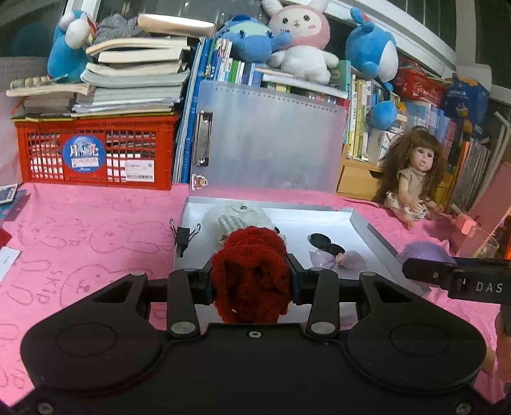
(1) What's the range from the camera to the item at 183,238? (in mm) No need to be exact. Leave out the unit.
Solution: 258
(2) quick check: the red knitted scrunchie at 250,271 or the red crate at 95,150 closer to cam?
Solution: red knitted scrunchie
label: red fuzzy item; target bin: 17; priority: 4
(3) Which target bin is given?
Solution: Bin 17
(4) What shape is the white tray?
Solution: The white tray is rectangular with low, raised sides.
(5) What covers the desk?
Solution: The desk is covered with a pink patterned cloth.
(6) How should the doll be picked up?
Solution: Hold it gently around the body rather than pulling its hair.
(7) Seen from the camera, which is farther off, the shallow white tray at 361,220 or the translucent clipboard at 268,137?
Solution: translucent clipboard
